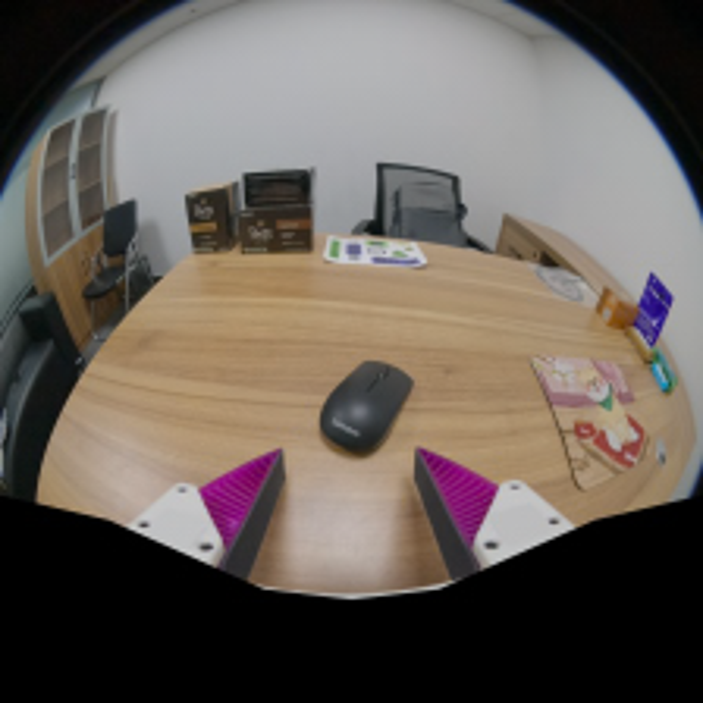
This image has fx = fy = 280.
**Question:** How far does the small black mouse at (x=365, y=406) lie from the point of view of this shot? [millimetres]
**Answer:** Roughly 225 millimetres.

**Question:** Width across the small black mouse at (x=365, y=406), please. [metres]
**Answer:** Approximately 0.060 metres.

